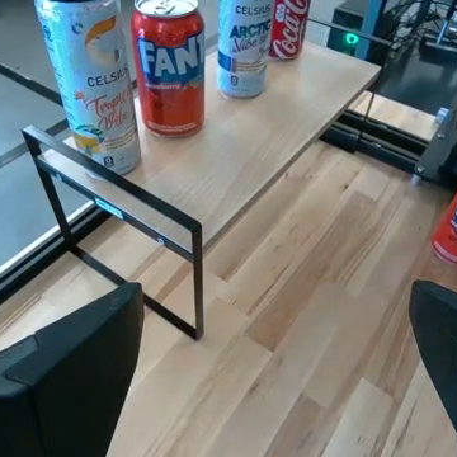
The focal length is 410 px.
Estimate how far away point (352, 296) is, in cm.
48.8
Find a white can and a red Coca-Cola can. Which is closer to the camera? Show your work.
White can: pixel (83, 33), depth ≈ 28.0 cm
Red Coca-Cola can: pixel (290, 19), depth ≈ 50.3 cm
Compare the depths: 28.0 < 50.3
Closer: white can
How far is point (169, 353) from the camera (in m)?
0.428
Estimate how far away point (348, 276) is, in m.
0.508
